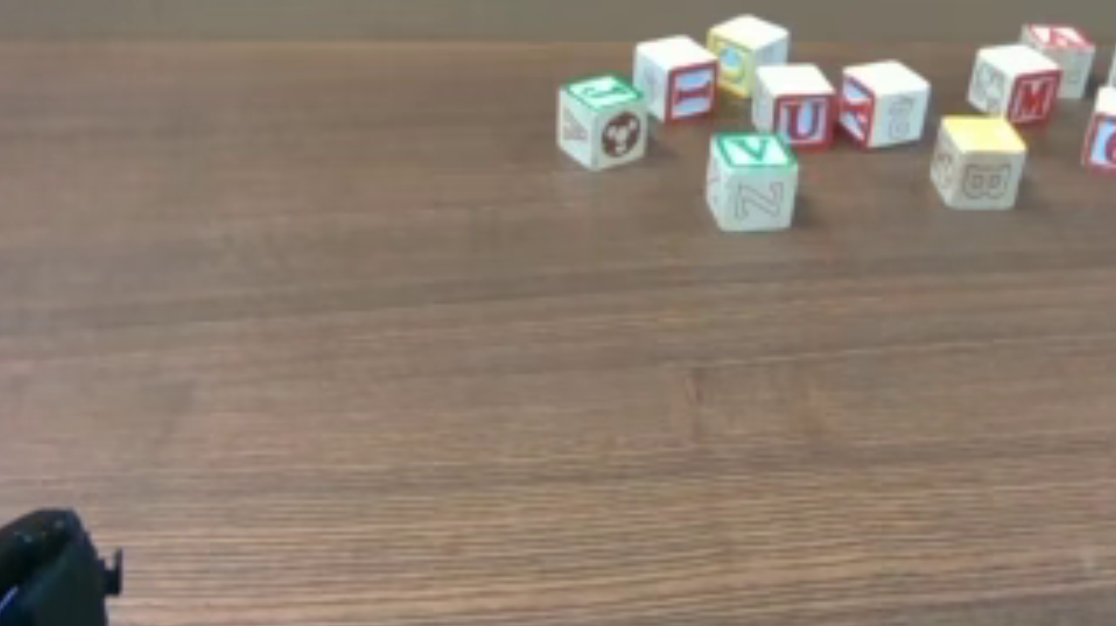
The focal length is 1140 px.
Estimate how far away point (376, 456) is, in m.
0.347
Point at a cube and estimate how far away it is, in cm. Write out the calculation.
Position in the image: (753, 166)
Edge pixels: (752, 134), (752, 229)
Apparent size = 229 − 134 = 95 px
True size ≈ 3.9 cm
Distance = focal length × true size / apparent size = 1140 × 3.9 / 95 = 46.8 cm
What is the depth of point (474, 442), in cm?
35.5
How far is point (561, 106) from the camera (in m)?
0.514
